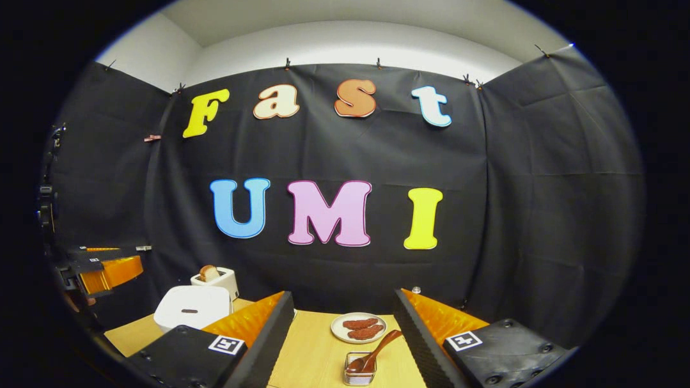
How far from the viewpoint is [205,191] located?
852mm

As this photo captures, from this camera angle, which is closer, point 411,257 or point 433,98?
point 411,257

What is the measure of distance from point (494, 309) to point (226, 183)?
144.7cm

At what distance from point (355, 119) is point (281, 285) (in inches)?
37.78

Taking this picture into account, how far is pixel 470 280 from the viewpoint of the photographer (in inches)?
31.80

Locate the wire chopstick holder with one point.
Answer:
(358, 377)

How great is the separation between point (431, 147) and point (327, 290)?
0.899m

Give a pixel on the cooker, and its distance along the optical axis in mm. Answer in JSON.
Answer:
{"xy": [193, 305], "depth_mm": 395}

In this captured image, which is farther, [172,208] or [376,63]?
[376,63]

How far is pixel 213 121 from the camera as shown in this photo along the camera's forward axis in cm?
86.2

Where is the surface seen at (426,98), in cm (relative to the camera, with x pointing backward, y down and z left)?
(-93.1, -58.9, -44.1)

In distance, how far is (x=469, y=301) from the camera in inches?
30.06

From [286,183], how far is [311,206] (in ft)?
0.540

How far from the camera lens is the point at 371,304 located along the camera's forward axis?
0.811 metres

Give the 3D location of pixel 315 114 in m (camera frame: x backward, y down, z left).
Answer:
(-0.881, -0.420, 0.134)

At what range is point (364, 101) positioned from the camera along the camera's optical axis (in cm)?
91.7

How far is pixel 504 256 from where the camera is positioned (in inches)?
26.49

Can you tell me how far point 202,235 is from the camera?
0.836 metres
